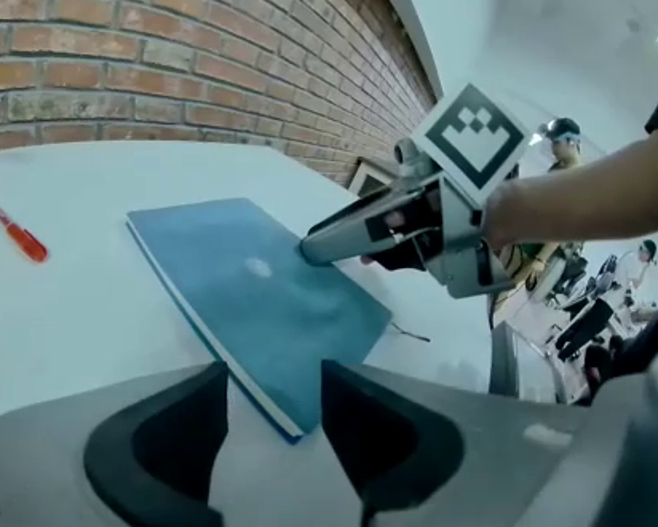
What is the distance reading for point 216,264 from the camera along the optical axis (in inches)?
6.71

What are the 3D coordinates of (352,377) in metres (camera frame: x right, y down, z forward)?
(0.009, 0.041, 0.086)

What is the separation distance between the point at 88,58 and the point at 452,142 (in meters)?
0.555

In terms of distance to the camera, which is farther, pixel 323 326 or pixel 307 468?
pixel 323 326

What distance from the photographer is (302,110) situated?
2.477 feet

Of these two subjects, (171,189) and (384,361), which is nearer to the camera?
(384,361)

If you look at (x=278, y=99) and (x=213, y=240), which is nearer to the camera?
(x=213, y=240)

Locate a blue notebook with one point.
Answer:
(253, 280)

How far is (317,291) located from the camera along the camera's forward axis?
0.200 metres

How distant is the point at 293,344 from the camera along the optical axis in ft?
0.492

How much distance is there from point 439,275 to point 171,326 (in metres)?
0.205

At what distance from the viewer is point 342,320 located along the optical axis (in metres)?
0.187

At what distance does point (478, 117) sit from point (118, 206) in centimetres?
30.0

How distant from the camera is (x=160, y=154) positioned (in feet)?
0.968

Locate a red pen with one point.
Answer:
(13, 227)

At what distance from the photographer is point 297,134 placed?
2.682 ft

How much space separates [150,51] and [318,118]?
2.181 ft

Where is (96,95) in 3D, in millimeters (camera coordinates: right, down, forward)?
(-411, -310, 251)

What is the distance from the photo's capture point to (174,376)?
6.9 cm
